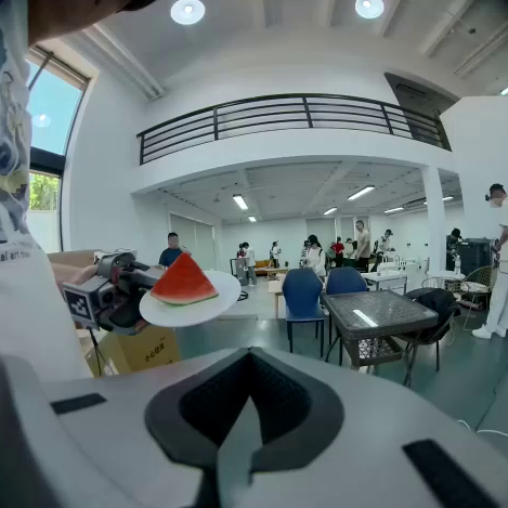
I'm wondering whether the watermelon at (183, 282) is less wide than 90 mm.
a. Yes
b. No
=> a.
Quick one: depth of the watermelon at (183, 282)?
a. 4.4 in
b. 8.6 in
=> b.
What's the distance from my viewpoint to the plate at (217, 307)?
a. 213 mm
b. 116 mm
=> a.
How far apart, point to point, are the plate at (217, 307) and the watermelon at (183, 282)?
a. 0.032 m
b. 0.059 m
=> b.
